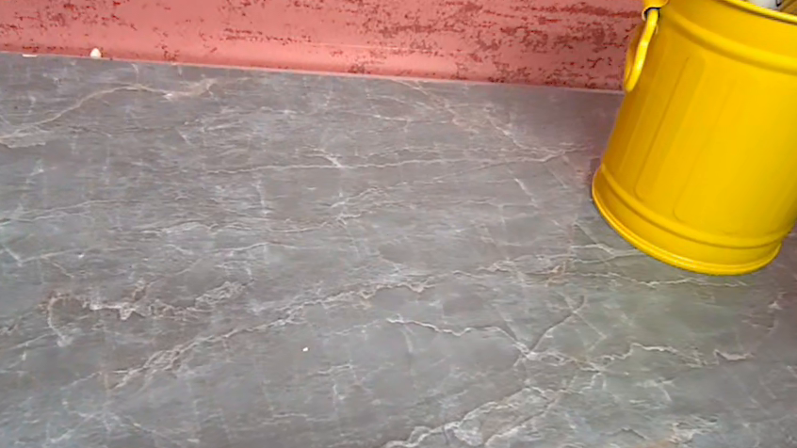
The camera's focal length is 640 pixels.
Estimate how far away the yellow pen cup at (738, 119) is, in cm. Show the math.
Physical size ~ 11.3 cm
Edges: (672, 265), (787, 14)
Apparent size = sqrt((787 - 672)**2 + (265 - 14)**2) = 276 px
Depth = focal length * physical size / apparent size = 640 * 11.3 / 276 = 26.2 cm
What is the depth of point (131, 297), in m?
0.272
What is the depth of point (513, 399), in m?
0.245
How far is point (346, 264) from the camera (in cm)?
29.4
